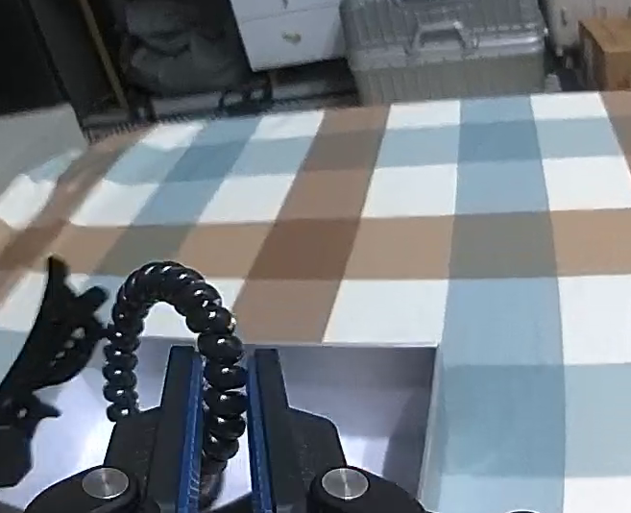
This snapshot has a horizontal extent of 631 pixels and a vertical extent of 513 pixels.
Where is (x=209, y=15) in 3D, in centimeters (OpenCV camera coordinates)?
(-33.0, -78.2, 179.3)

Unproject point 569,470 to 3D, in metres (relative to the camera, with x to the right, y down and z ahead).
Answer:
(0.109, 0.090, 0.224)

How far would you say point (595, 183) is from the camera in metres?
0.370

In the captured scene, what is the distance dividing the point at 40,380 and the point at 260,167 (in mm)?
358

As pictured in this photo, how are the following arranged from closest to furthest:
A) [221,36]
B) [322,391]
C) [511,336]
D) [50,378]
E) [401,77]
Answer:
[50,378] < [322,391] < [511,336] < [401,77] < [221,36]

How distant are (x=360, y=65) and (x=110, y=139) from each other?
0.888 m

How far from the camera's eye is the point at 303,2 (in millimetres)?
1532

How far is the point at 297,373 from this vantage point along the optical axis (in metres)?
0.240

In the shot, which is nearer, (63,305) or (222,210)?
(63,305)

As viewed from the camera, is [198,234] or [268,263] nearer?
[268,263]

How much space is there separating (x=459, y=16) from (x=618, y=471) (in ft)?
3.928

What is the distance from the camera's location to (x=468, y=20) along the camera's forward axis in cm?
122.5

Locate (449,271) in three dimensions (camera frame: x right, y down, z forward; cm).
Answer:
(7.9, 0.9, 34.0)

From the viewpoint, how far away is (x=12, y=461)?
0.441 feet

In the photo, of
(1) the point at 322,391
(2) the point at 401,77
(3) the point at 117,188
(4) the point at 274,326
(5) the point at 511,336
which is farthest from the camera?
(2) the point at 401,77

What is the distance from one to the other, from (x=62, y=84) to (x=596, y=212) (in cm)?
189.6

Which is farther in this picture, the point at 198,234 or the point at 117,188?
the point at 117,188

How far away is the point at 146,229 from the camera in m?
0.449

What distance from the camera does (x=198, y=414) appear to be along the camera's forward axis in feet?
0.318

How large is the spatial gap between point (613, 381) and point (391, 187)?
218 mm

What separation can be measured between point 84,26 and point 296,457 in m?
2.139

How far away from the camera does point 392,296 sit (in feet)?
1.094

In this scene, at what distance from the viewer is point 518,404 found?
257mm
